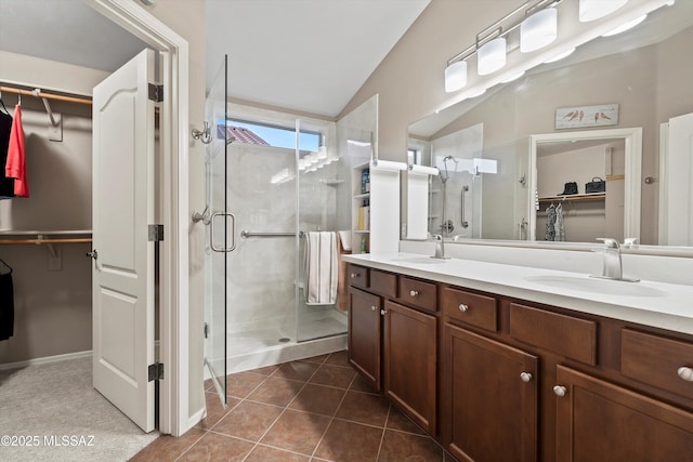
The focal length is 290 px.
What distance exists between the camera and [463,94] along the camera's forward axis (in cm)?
204

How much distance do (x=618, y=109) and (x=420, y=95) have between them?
138 cm

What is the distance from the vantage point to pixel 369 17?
2.42m

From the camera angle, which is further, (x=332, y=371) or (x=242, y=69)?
(x=242, y=69)

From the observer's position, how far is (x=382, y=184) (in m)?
2.53

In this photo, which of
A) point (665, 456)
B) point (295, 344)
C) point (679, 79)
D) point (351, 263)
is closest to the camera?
point (665, 456)

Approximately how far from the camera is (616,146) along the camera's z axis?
1305 mm

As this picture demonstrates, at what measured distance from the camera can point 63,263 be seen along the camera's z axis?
7.92 feet

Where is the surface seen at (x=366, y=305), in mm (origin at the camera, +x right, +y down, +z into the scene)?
(131, 488, 1902)

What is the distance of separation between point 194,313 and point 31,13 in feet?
7.41

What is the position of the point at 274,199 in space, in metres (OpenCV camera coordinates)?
(-0.79, -0.34, 3.19)

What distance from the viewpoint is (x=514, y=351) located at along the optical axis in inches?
40.2

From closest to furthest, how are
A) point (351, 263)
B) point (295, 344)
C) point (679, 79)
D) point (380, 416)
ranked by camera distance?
point (679, 79) → point (380, 416) → point (351, 263) → point (295, 344)

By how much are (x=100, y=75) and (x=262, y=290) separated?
2.37 m

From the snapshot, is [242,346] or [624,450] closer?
[624,450]

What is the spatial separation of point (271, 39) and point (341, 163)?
1.23 metres

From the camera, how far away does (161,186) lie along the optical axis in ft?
5.13

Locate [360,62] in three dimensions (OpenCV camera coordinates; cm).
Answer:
(13, -165, 285)

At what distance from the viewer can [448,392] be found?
50.6 inches

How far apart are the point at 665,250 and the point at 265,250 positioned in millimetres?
2958

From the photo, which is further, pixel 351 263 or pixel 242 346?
pixel 242 346

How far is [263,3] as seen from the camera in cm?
222

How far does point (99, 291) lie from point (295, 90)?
8.05 feet
